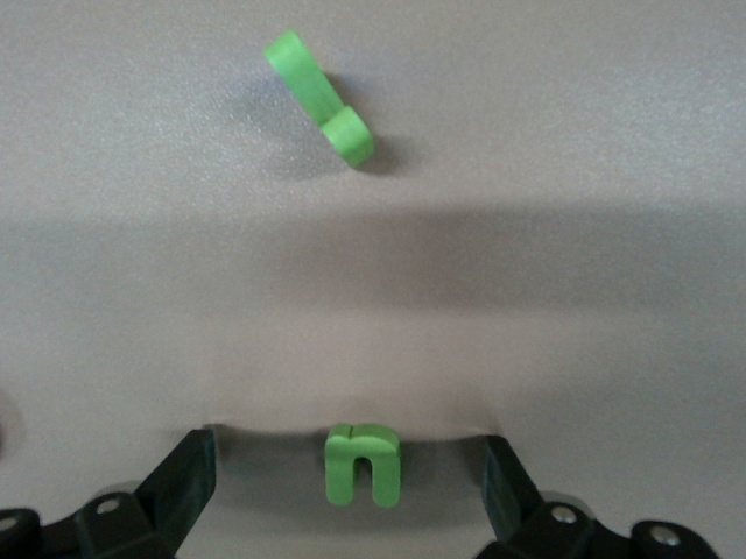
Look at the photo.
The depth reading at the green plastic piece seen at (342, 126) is 99 millimetres.
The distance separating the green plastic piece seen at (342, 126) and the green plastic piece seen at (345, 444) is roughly 91 millimetres.
